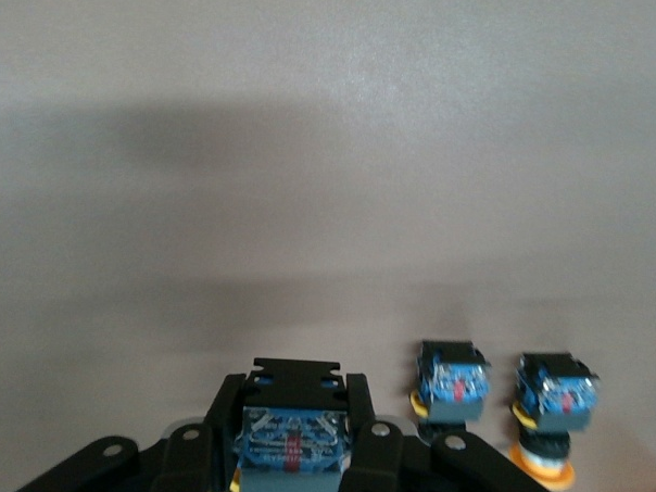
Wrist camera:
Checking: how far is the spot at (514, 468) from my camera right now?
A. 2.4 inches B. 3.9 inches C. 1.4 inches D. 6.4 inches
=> B
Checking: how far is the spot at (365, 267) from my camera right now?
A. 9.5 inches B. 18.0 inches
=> A
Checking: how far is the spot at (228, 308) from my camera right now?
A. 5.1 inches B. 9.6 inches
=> B
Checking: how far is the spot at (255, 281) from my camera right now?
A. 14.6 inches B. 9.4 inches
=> B
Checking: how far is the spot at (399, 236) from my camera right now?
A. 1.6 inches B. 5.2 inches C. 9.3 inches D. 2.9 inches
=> C
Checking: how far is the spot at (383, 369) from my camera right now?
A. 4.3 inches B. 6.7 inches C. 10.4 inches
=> C
